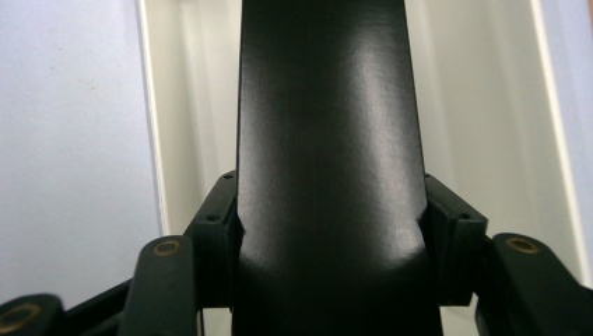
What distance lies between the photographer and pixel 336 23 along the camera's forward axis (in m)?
0.078

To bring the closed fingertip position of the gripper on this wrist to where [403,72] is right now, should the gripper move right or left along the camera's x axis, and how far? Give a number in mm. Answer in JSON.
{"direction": "right", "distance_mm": 18}

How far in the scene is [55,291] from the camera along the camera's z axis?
19.5 centimetres

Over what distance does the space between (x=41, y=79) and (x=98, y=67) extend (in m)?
0.037

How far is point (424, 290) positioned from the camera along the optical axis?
6.3cm

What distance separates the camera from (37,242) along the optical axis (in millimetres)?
195

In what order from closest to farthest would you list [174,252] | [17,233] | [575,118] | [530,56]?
[174,252], [530,56], [17,233], [575,118]

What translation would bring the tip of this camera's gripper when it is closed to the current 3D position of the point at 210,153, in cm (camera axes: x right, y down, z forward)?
(-6.8, -1.7, 9.8)

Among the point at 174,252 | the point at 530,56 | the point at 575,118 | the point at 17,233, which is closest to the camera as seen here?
the point at 174,252

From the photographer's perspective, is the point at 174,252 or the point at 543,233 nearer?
the point at 174,252

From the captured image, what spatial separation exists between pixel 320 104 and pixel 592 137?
0.971 ft

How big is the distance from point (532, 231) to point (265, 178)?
0.571 ft

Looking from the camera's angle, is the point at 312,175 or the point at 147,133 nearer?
the point at 312,175

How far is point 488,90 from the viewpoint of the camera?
18.4 cm

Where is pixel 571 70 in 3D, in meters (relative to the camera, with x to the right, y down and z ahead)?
(0.227, -0.080, 0.250)

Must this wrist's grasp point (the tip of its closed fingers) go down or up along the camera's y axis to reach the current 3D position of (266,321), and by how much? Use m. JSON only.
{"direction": "down", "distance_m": 0.026}

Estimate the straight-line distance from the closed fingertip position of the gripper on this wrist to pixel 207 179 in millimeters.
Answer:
119

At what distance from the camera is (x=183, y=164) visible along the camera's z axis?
19.7 cm

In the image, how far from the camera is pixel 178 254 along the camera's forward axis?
0.185ft

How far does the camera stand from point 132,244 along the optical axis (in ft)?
0.663

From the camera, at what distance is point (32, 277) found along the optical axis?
19.4 cm

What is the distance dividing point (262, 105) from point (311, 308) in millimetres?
47

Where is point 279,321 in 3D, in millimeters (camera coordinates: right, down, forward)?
(-4, 32, 63)

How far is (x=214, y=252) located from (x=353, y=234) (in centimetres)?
2.9

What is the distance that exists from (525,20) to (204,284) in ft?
0.639

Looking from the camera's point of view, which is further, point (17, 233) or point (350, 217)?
point (17, 233)

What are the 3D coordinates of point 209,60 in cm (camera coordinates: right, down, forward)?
(-6.1, -7.5, 21.4)
